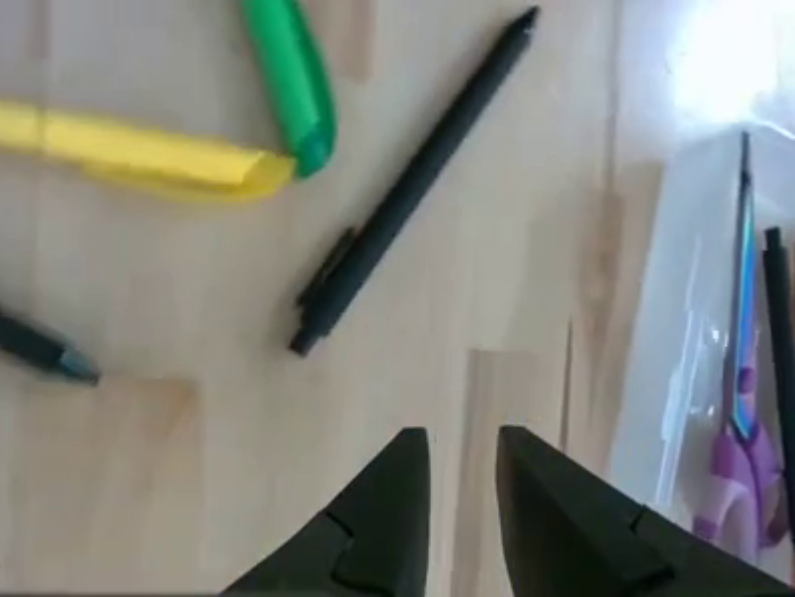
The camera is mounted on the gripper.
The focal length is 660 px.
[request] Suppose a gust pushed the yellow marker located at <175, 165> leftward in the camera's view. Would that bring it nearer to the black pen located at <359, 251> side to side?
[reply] no
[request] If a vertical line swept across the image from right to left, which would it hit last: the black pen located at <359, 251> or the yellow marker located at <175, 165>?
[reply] the yellow marker
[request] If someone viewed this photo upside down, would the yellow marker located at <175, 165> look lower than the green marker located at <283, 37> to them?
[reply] no
